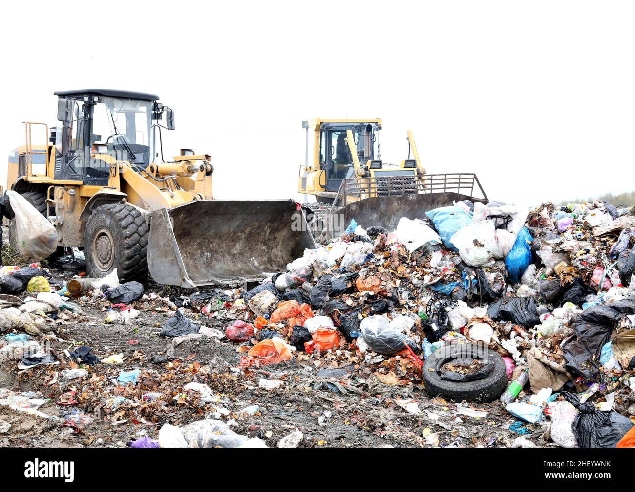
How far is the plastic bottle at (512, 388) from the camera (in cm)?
464.8
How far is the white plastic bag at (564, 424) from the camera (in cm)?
383.8
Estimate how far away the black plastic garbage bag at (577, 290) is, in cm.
585.2
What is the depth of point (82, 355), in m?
5.242
